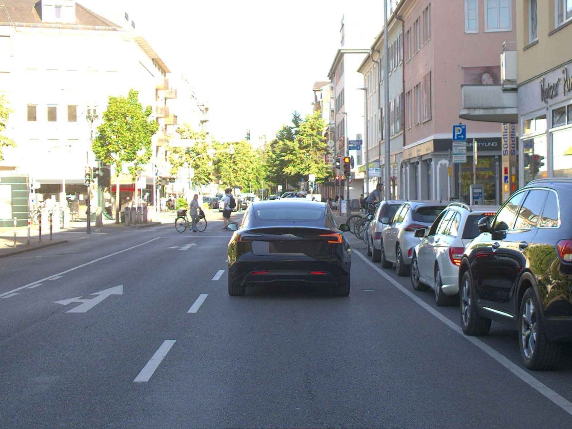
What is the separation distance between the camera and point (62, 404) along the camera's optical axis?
8.87m

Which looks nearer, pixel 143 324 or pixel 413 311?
pixel 143 324

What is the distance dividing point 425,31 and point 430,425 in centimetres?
5362

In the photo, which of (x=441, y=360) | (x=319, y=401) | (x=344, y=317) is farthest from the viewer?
(x=344, y=317)

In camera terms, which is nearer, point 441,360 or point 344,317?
point 441,360

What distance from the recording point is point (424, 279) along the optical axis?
19.9 meters

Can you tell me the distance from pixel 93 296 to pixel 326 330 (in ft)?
18.6

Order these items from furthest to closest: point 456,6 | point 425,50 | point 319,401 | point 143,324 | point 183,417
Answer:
point 425,50 > point 456,6 > point 143,324 > point 319,401 > point 183,417

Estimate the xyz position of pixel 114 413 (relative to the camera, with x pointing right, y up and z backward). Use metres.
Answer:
(-1.22, -1.40, -8.71)

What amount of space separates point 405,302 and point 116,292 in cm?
474

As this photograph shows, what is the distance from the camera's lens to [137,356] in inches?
464

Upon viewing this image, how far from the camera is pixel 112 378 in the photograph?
33.7 feet

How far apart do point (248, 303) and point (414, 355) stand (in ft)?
19.7

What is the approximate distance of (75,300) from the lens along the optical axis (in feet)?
59.1

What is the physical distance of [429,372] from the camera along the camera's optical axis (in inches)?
422

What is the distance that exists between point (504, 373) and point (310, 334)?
3400mm

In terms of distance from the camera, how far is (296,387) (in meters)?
9.99

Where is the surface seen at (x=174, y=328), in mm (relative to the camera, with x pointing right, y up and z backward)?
(-1282, -1297, -14109)

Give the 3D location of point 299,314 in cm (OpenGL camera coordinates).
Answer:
(17, -130, -1607)

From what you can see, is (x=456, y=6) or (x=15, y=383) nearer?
(x=15, y=383)

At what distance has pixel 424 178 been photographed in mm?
62834

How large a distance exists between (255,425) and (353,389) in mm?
1710

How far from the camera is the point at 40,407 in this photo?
8826mm
